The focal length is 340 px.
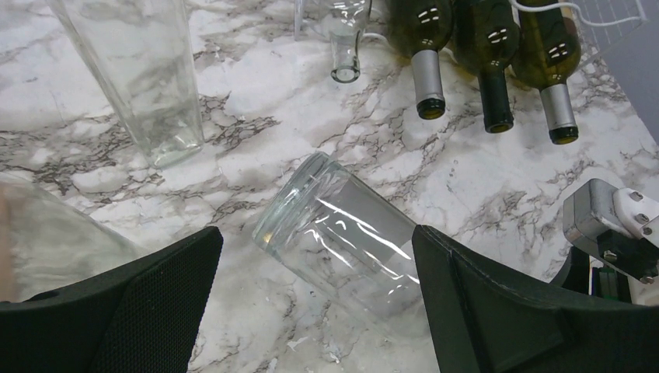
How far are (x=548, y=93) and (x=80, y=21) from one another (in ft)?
1.513

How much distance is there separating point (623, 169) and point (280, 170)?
490 mm

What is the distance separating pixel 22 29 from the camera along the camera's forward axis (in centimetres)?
29.9

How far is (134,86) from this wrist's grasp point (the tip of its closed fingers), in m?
0.139

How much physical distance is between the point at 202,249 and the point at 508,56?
1.329 ft

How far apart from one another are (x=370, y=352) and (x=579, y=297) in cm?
26.0

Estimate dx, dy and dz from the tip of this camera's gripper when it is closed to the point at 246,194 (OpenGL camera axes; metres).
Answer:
(-0.072, 0.015, -0.163)

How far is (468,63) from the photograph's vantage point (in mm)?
404

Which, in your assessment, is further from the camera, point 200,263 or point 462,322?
point 200,263

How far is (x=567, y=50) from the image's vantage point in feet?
1.321

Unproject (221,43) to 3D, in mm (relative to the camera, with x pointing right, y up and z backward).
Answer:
(-117, 154, -352)

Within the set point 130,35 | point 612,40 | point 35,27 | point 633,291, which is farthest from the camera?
point 612,40

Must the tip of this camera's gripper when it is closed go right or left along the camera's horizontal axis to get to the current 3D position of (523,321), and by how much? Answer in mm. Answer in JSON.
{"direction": "right", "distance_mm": 46}

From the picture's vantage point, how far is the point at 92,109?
0.970 ft

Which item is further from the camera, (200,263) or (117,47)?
(117,47)

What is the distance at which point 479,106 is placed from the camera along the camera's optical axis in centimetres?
43.2

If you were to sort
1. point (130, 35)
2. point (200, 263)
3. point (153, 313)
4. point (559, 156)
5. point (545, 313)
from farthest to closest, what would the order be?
point (559, 156) > point (130, 35) > point (200, 263) > point (153, 313) > point (545, 313)

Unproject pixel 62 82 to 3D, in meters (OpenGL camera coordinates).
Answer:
(-0.239, 0.096, -0.295)

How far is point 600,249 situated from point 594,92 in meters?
0.466

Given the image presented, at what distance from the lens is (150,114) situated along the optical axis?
22.4 centimetres

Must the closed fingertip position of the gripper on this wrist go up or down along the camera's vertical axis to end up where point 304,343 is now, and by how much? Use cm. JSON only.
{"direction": "down", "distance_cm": 11.2}

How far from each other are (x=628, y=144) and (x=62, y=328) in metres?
0.663

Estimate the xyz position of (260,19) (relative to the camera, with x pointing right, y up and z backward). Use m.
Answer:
(-0.081, 0.193, -0.376)

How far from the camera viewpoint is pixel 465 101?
0.427m

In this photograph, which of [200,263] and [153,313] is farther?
[200,263]

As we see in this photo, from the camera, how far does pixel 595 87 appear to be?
51.6 cm

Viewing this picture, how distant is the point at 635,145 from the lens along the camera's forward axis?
50.0cm
